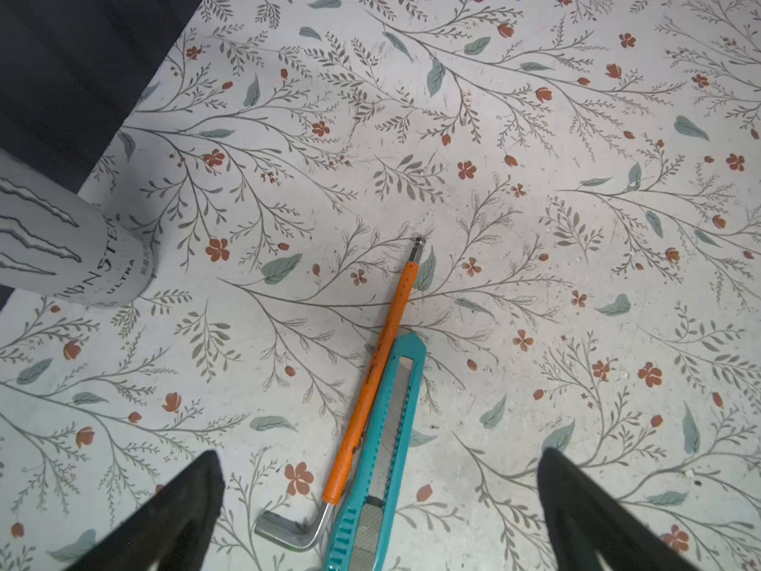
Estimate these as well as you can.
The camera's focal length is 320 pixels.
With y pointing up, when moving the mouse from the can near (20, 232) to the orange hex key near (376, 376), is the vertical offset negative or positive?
negative
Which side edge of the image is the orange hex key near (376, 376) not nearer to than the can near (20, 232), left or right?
left
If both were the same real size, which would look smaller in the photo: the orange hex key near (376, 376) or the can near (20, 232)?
the orange hex key
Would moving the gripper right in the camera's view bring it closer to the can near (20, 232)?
no
